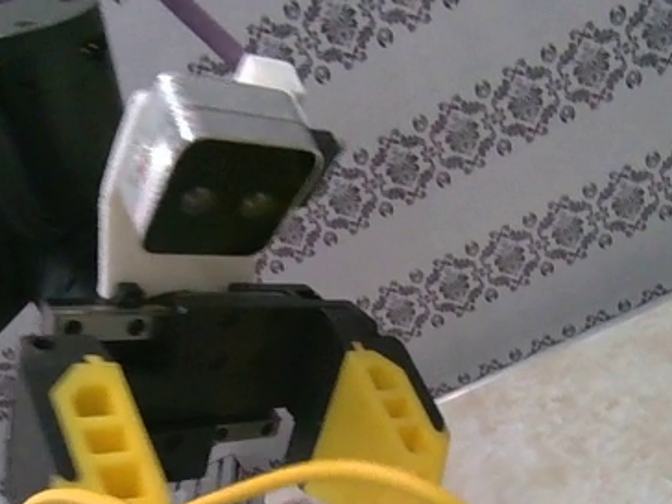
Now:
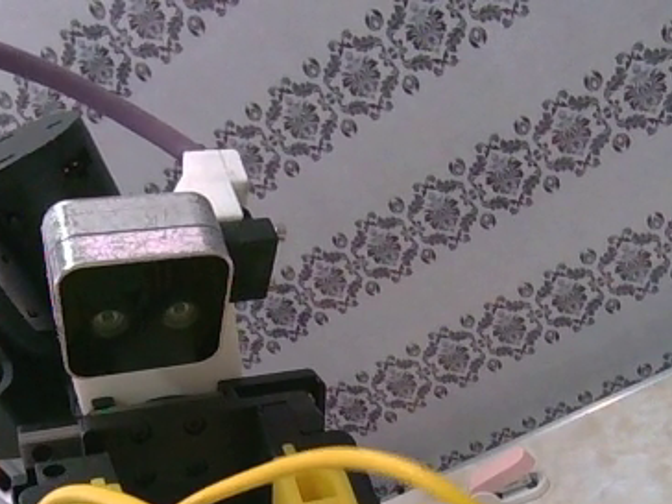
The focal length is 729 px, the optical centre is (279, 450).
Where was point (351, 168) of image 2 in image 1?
hidden
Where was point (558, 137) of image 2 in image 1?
[451, 137]
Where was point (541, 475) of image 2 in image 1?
hidden
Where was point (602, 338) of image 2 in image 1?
[481, 324]
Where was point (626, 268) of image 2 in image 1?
[504, 261]
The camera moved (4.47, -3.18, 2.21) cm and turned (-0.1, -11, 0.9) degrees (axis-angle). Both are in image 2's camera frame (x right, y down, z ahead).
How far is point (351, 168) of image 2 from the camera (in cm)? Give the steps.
Match in image 1: hidden, so can't triangulate
Depth ≈ 63.4 cm
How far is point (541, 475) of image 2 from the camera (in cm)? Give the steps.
Match in image 1: hidden, so can't triangulate
Depth ≈ 61.3 cm
